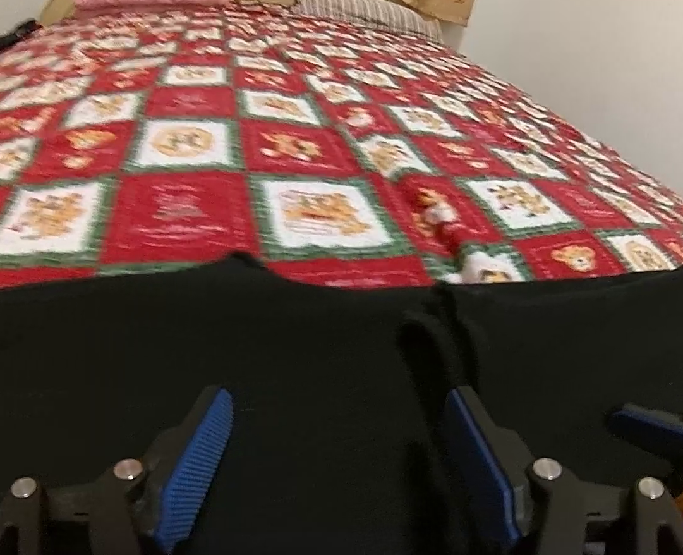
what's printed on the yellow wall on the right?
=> Nothing, and that wall is plain white
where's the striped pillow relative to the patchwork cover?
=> The striped pillow is at the far end of the bed, next to the patchwork cover.
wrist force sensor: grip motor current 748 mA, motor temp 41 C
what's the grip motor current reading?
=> The grip motor current is 748 mA.
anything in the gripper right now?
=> No, nothing between the fingers
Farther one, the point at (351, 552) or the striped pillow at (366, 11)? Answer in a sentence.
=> The more distant is the striped pillow at (366, 11).
